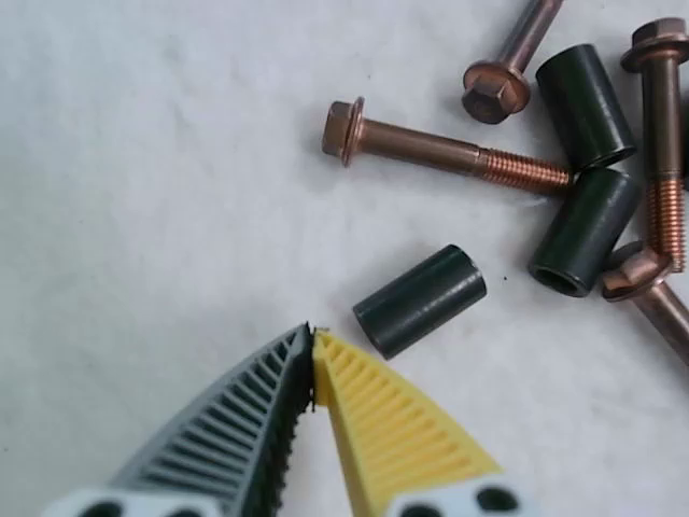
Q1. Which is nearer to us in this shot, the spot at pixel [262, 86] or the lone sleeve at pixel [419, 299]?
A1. the lone sleeve at pixel [419, 299]

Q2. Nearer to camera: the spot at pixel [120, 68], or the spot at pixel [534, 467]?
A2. the spot at pixel [534, 467]

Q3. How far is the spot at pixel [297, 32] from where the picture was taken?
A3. 16.6 cm

